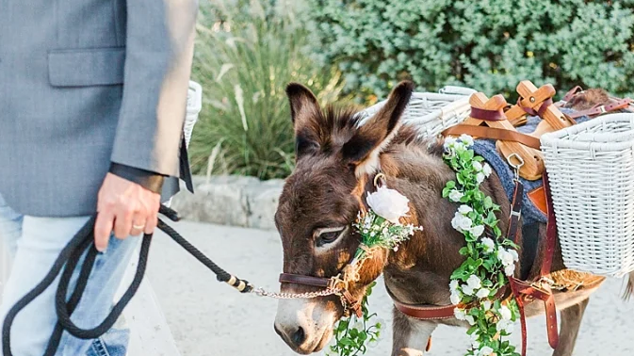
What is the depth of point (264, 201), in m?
7.086
